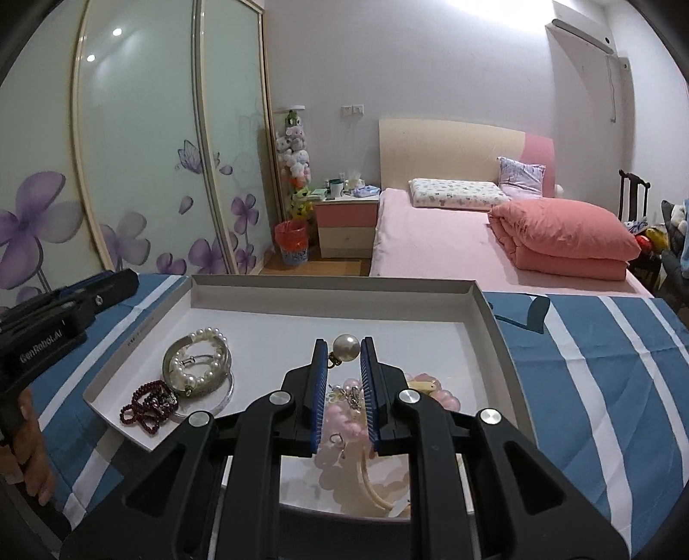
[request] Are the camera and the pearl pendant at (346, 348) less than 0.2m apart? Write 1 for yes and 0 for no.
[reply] 1
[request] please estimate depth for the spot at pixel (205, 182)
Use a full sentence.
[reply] From the viewpoint of this photo, the spot at pixel (205, 182) is 1.275m away.
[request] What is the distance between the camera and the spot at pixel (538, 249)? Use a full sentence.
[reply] The z-distance from the camera to the spot at pixel (538, 249) is 0.797m.
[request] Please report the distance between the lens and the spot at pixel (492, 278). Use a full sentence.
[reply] The spot at pixel (492, 278) appears at a camera distance of 0.861m.
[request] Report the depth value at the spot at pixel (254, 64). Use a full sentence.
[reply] Judging by eye, the spot at pixel (254, 64) is 1.465m from the camera.
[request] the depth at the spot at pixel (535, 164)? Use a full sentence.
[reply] The distance from the camera to the spot at pixel (535, 164) is 1.531m.
